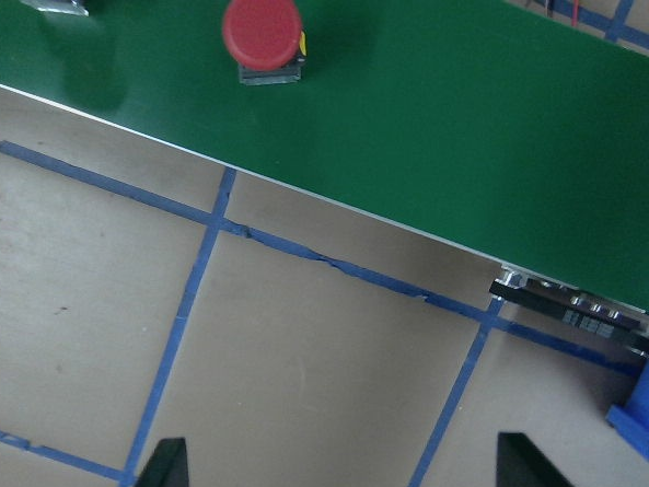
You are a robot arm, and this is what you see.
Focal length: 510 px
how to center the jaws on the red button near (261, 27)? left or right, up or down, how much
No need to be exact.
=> 3 cm to the left; 17 cm up
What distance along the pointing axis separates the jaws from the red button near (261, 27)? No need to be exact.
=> About 12 cm
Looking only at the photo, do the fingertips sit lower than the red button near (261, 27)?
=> Yes
